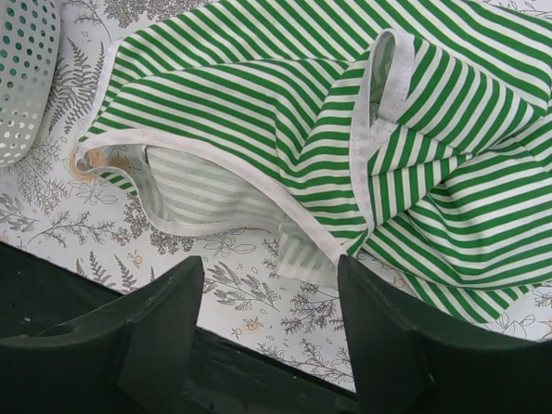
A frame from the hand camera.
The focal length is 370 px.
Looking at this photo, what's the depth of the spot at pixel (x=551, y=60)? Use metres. approximately 0.226m
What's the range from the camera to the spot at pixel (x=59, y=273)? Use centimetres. approximately 37.7cm
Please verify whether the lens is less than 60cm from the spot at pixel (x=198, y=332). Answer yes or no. yes
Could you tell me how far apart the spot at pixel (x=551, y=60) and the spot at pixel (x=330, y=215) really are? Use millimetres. approximately 165mm
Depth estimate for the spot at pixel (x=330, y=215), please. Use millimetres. approximately 238mm
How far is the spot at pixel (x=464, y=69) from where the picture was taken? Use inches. approximately 8.1in
